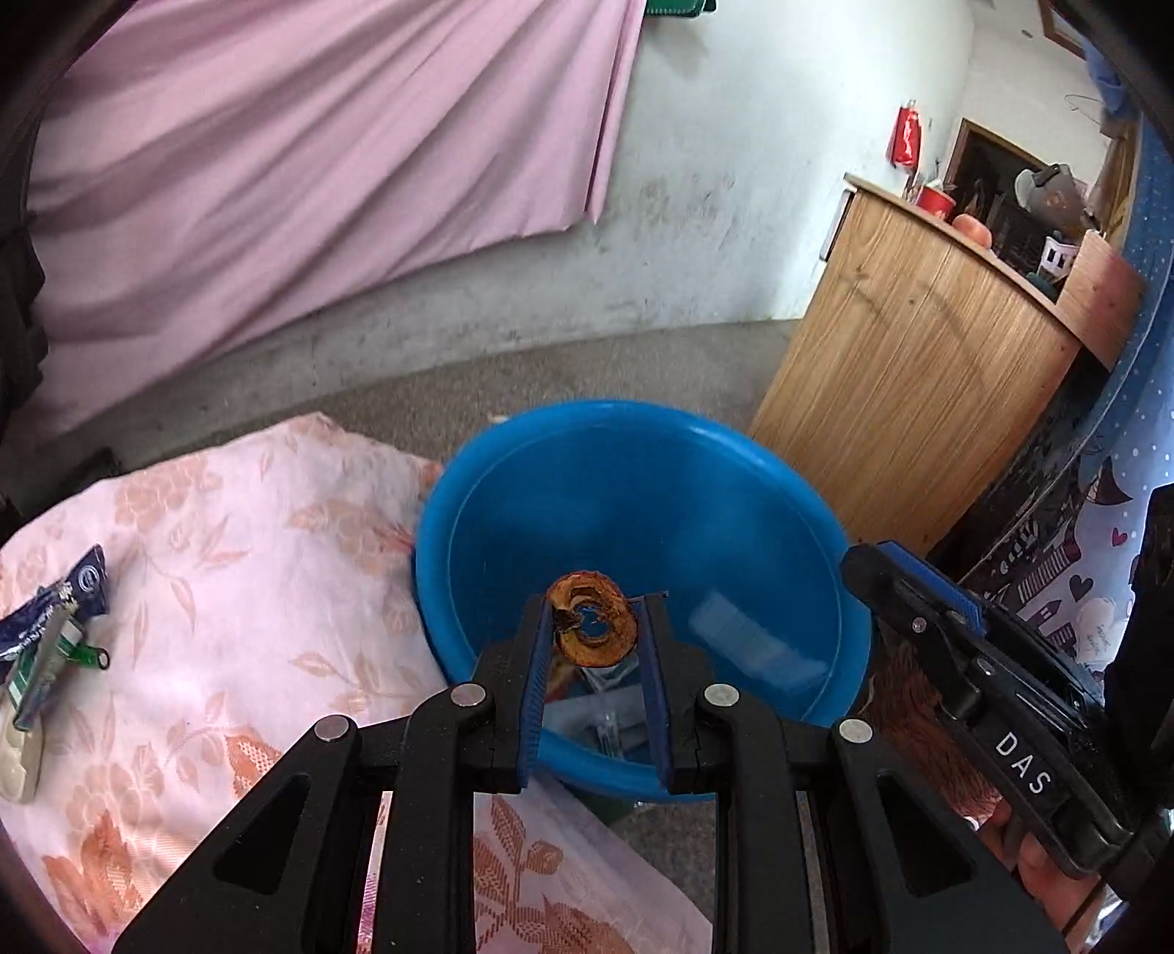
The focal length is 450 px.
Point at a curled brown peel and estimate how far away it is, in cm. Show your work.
Position in the image: (572, 594)
Edge pixels: (583, 571), (603, 666)
Apparent span = √((603 − 583)² + (666 − 571)²) = 97 px
Real span ≈ 2.9 cm
Depth = focal length × real span / apparent span = 450 × 2.9 / 97 = 13.5 cm
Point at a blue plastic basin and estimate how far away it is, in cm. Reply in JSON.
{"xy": [654, 498], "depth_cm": 37.6}
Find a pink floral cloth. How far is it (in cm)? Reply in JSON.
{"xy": [221, 671], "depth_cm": 11.7}
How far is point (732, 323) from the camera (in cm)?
180.6
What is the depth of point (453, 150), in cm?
67.5
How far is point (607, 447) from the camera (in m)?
0.342
